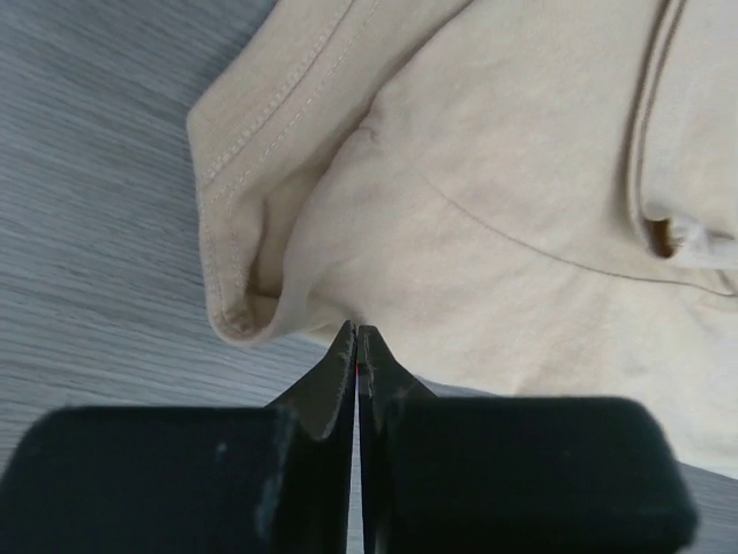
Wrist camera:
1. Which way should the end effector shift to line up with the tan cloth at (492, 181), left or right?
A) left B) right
B)
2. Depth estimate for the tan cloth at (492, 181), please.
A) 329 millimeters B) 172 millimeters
B)
